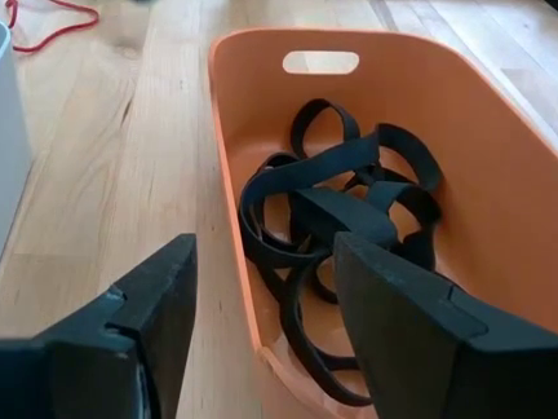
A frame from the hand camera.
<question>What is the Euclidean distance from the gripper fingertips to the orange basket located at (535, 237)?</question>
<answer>Distance is 15.1cm.</answer>
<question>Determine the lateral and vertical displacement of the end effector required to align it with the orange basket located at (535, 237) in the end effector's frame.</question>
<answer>It's 13.0cm to the right and 3.1cm down.</answer>
